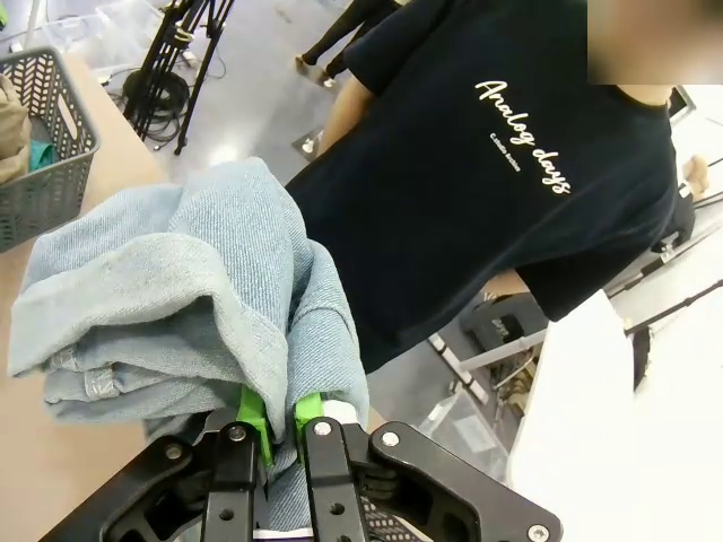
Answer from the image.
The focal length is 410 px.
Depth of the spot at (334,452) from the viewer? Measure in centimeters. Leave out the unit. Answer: 9.2
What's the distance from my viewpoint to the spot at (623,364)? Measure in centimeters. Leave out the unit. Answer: 134.7
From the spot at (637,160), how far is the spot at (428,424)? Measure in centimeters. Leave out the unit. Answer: 150.3
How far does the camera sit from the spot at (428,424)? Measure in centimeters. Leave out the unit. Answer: 167.8
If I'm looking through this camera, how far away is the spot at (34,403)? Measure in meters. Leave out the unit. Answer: 0.316
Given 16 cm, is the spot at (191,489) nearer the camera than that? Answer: yes
